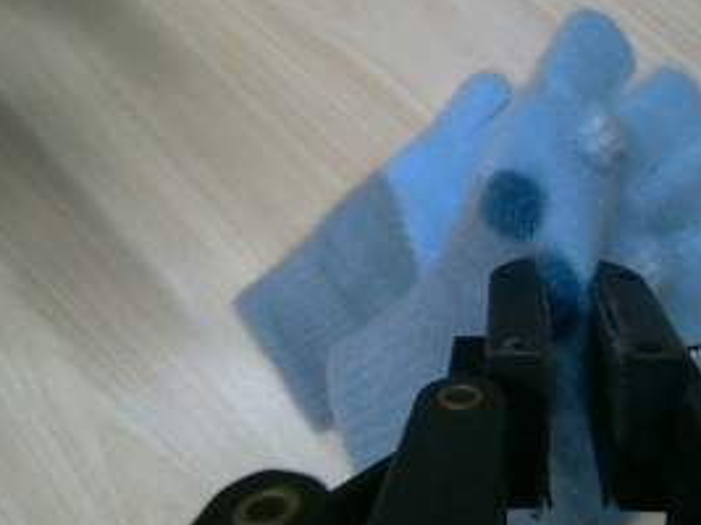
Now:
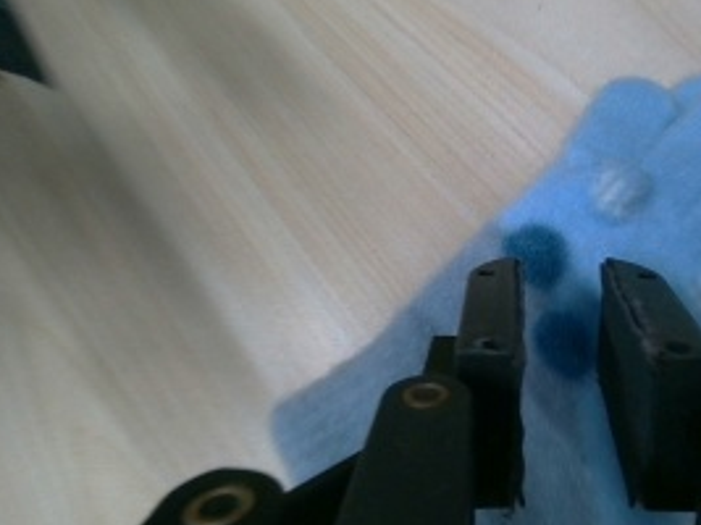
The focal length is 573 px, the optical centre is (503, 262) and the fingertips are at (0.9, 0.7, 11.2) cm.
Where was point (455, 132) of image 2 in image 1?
[315, 116]
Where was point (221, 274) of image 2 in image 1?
[141, 223]
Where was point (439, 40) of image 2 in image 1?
[302, 51]
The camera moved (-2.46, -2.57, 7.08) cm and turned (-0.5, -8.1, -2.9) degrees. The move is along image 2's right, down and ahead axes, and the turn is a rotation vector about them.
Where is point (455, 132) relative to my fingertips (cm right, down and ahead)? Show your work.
Match in image 1: (315, 116)
Lens distortion: small
Corrected for the turn = (315, 116) rotated by (0.5, 8.1, 2.9) degrees = (408, 109)
Disparity in x = 408 - 455 = -47 px
Pixels from centre = 408 - 503 = -95 px
Depth = (focal length * move right - pixels from centre * move ahead) / disparity = (573 * (-2.46) - (-95) * 7.08) / (-47) = (-1409.58 - (-672.6)) / (-47) = -736.98 / (-47) = 15.7 cm
Right of the camera = (x - centre x) * depth / focal length = (455 - 503) * 15.7 / 573 = -1.3 cm
Down from the camera = (y - centre y) * depth / focal length = (132 - 262) * 15.7 / 573 = -3.6 cm
From the fingertips = (right, down, depth) - fingertips = (-1.3, -3.6, 15.7) - (0.9, 0.7, 11.2) = (-2.2, -4.3, 4.5) cm
Would closing now pinch that exact spot? no
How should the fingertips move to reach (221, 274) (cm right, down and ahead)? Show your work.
Match in image 1: (141, 223)
Lens distortion: small
Corrected for the turn = (141, 223) rotated by (0.5, 8.1, 2.9) degrees = (248, 206)
Disparity in y = 206 - 274 = -68 px
Pixels from centre = 206 - 262 = -56 px
Depth = (focal length * move down - pixels from centre * move ahead) / disparity = (573 * (-2.57) - (-56) * 7.08) / (-68) = (-1472.61 - (-396.48)) / (-68) = -1076.13 / (-68) = 15.8 cm
Right of the camera = (x - centre x) * depth / focal length = (221 - 503) * 15.8 / 573 = -7.8 cm
Down from the camera = (y - centre y) * depth / focal length = (274 - 262) * 15.8 / 573 = 0.3 cm
From the fingertips = (right, down, depth) - fingertips = (-7.8, 0.3, 15.8) - (0.9, 0.7, 11.2) = (-8.7, -0.4, 4.6) cm
Would closing now pinch that exact spot? no
